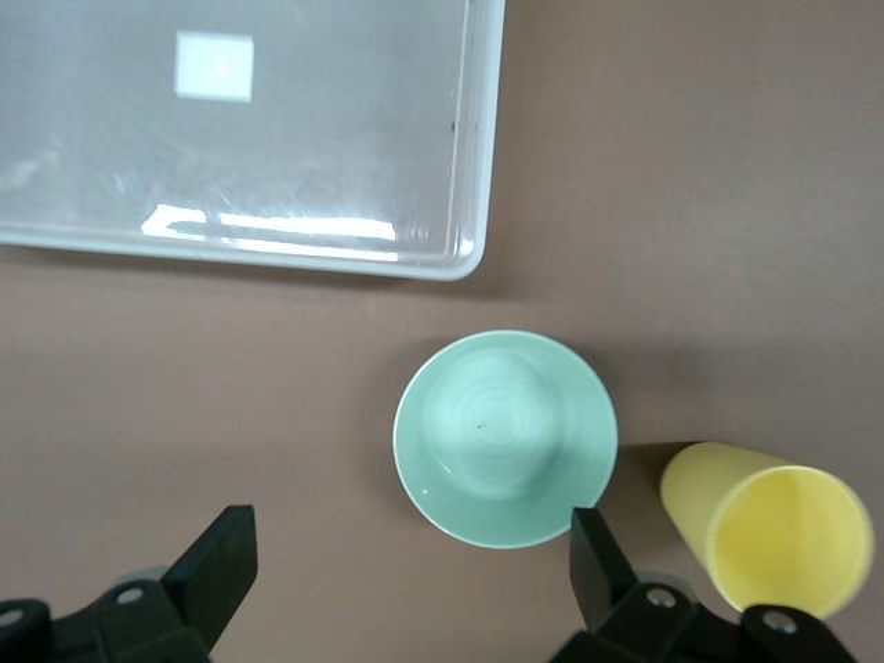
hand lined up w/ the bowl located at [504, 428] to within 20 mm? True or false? False.
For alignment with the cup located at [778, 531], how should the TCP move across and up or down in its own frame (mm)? right 196, then down 58
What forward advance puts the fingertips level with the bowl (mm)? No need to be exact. 166
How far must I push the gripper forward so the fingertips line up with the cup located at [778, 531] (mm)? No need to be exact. 129
